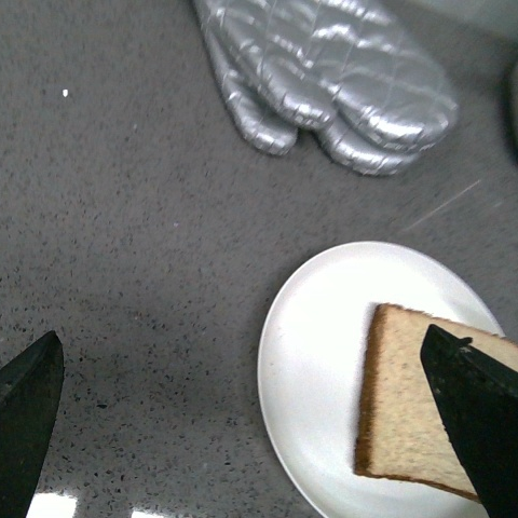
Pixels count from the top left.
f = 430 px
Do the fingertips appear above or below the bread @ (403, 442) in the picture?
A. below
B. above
B.
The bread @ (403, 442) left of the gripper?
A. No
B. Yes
A.
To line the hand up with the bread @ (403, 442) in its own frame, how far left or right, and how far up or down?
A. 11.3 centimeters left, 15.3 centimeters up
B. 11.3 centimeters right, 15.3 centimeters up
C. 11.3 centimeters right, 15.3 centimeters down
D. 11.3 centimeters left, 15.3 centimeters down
C.
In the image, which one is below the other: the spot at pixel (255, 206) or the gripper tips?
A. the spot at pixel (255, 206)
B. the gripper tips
B.
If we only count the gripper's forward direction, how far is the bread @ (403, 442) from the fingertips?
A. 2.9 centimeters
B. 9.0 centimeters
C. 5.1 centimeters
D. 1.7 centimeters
B.
